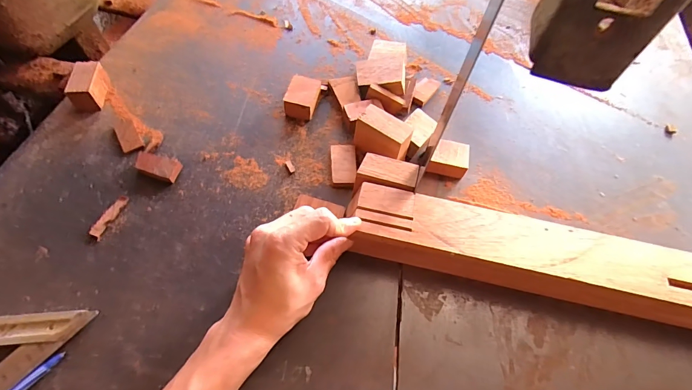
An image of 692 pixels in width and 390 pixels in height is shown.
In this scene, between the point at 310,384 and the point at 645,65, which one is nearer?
the point at 310,384

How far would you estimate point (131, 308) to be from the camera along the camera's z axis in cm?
32.9

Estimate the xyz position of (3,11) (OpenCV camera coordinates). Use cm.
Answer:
(-46.8, -25.1, 47.9)

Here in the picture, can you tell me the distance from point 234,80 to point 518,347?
18.40 inches

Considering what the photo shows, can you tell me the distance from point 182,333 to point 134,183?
181mm

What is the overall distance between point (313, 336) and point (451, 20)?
0.536m

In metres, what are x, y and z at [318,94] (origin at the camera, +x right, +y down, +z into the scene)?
(-0.036, -0.132, 0.464)

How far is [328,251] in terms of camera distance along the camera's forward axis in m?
0.330

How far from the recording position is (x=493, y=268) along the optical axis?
360 mm

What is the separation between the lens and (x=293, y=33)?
1.788 ft

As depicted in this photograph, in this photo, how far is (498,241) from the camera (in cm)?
32.8

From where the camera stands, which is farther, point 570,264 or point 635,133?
point 635,133

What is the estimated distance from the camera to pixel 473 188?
0.419 metres

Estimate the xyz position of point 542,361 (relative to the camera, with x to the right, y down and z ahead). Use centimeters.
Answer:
(18.3, 15.5, 32.7)

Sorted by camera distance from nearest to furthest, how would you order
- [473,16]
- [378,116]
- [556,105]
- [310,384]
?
[310,384], [378,116], [556,105], [473,16]

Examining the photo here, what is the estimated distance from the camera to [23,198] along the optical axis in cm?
37.7

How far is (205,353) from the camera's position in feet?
0.906

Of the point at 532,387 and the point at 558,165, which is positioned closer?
the point at 532,387

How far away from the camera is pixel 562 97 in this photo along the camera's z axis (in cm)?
50.3

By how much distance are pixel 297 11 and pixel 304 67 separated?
0.134m

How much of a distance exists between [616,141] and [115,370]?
2.069ft

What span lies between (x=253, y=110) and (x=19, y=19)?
0.367 meters

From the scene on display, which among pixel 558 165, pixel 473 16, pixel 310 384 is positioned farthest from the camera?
pixel 473 16
